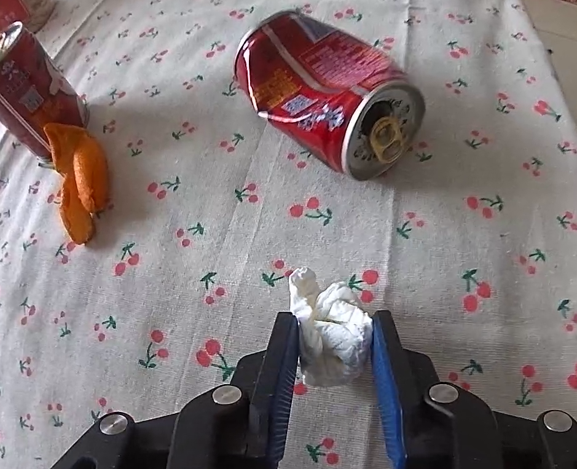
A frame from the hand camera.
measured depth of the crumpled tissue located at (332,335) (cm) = 11.6
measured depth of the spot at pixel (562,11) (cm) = 66.3
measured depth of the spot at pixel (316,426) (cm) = 12.6
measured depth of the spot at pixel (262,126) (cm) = 19.1
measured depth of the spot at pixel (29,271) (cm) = 18.1
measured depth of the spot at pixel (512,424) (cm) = 6.4
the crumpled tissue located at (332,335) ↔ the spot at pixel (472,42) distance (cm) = 20.5
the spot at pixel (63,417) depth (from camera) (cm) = 14.2
